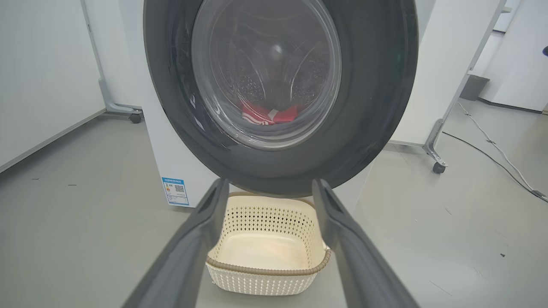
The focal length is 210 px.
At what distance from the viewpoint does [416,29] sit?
22.2 cm

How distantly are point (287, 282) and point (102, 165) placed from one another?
2.846 feet

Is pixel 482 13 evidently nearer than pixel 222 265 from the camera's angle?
No

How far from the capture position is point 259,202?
0.583 metres

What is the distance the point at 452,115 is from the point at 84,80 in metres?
2.758

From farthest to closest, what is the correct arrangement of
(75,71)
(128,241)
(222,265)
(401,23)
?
(75,71), (128,241), (222,265), (401,23)

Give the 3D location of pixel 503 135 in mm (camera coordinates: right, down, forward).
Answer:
(1860, -244, 1604)

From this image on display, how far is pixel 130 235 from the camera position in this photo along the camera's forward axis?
1.913ft

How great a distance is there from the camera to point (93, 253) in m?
0.524

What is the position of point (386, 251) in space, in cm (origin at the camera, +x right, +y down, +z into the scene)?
(33.9, 26.1, 62.5)

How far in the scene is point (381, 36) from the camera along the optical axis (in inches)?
9.68

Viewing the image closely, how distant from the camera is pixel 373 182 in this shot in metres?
0.921

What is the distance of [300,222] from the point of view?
23.42 inches

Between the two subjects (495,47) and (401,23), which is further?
(495,47)

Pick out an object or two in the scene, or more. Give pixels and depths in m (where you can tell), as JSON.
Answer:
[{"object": "basket", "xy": [265, 273], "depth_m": 0.379}, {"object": "cable", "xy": [491, 157]}, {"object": "door glass", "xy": [265, 115]}]

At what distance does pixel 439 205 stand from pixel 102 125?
1680 mm

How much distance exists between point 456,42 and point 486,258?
84.2cm

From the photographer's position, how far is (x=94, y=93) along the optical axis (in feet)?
3.464
